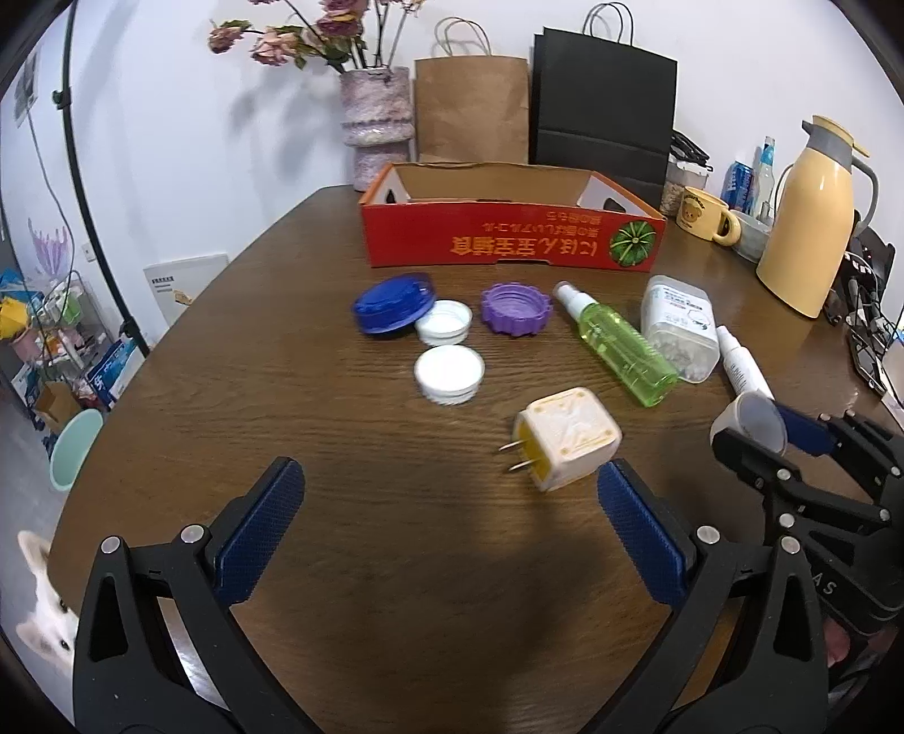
Prompt: If an object at the centre and the green spray bottle at (618, 350) were listed from right to left, would the green spray bottle at (618, 350) be listed before or after the centre object? Format: JSON
Response: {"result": "before"}

Prompt: Going left to right through the image, is the blue lid at (392, 305) the first of the yellow mug and the blue lid at (392, 305) you would count? Format: JSON
Response: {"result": "yes"}

Prompt: Tapping the yellow mug on its right side as the camera sees it: will that move the yellow mug away from the purple lid at (514, 310)? Format: JSON
Response: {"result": "no"}

Prompt: Suppose two copies of the green spray bottle at (618, 350) slid sideways at the same speed in opposite directions. Which way, right or left, is the one that exits the photo last going? Format: JSON
Response: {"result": "left"}

Prompt: Suppose the picture is drawn on a screen starting at its top row. Which shows up first, the blue lid at (392, 305) or the cream plug adapter? Format: JSON
Response: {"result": "the blue lid"}

